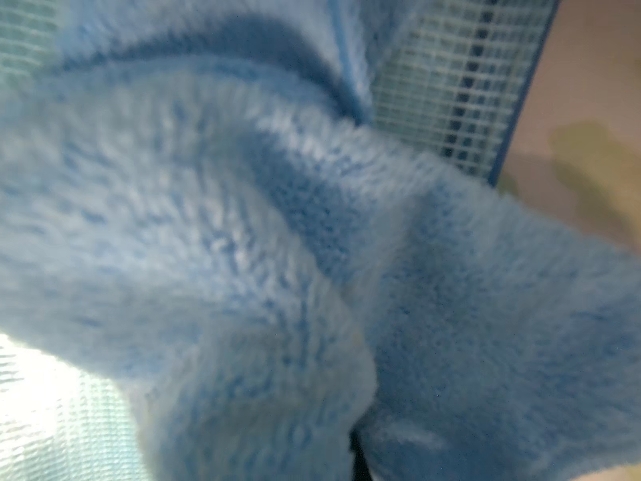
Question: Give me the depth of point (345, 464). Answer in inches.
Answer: 3.2 in

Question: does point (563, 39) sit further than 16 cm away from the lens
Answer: No

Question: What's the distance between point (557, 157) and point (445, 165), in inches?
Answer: 1.1 in

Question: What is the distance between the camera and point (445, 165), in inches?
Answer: 3.1 in

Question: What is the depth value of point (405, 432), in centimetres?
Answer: 9.5 cm

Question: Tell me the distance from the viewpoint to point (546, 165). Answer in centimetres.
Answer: 7.5 cm

